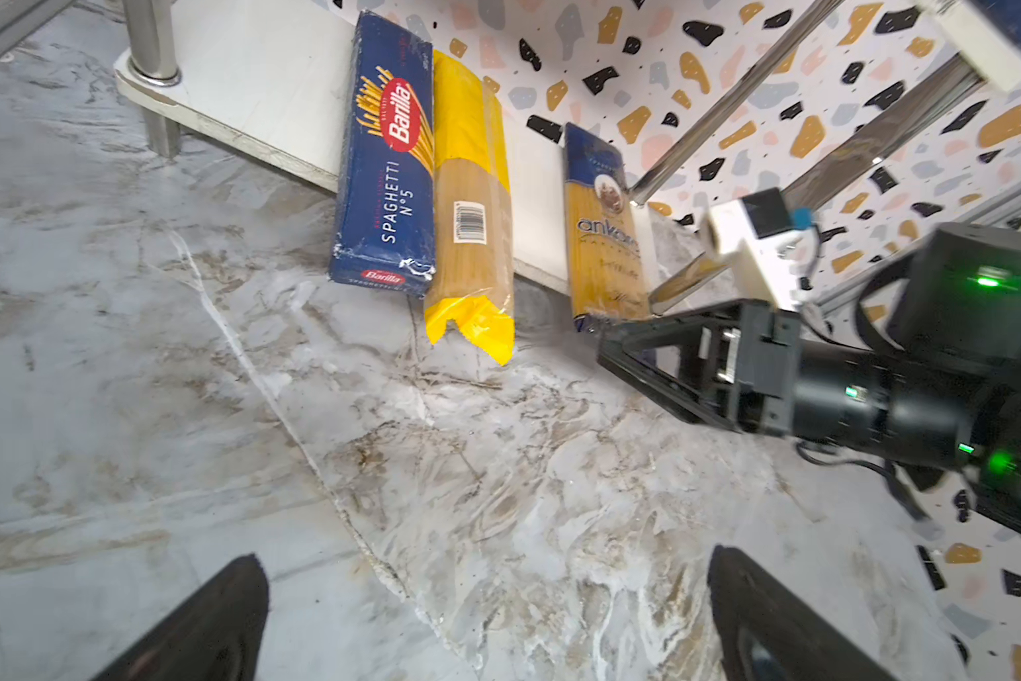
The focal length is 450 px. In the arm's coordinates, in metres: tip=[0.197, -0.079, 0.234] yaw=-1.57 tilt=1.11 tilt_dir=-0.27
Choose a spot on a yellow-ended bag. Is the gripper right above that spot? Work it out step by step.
Yellow-ended bag: pixel (470, 292)
Where the gripper would land: (303, 621)
Error right in the picture ≈ 0.056 m
Error up in the picture ≈ 0.180 m
Picture right, in the arm's axes = (cos(yaw), sin(yaw)) = (cos(-1.57), sin(-1.57)) = (0.001, -1.000)
Picture up, in the arm's axes = (-sin(yaw), cos(yaw)) = (1.000, 0.001)
Move = error right × picture right + error up × picture up = 0.056 × (0.001, -1.000) + 0.180 × (1.000, 0.001) = (0.180, -0.056) m
Goal = tip + move = (0.197, -0.079) + (0.180, -0.056) = (0.377, -0.135) m
Distance to move = √(0.180² + (-0.056)²) = 0.189 m
Lined up (within 0.02 m)? 0.189 ≥ 0.02, so no
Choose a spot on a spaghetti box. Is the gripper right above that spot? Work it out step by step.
Spaghetti box: pixel (386, 245)
Where the gripper would land: (303, 621)
Error right in the picture ≈ -0.006 m (measured in the arm's xy plane; from this camera angle, the point appears right of the landing spot)
Error up in the picture ≈ 0.194 m
Picture right, in the arm's axes = (cos(yaw), sin(yaw)) = (cos(-1.57), sin(-1.57)) = (0.001, -1.000)
Picture up, in the arm's axes = (-sin(yaw), cos(yaw)) = (1.000, 0.001)
Move = error right × picture right + error up × picture up = -0.006 × (0.001, -1.000) + 0.194 × (1.000, 0.001) = (0.194, 0.006) m
Goal = tip + move = (0.197, -0.079) + (0.194, 0.006) = (0.391, -0.073) m
Distance to move = √(0.194² + 0.006²) = 0.194 m
Lined up (within 0.02 m)? 0.194 ≥ 0.02, so no
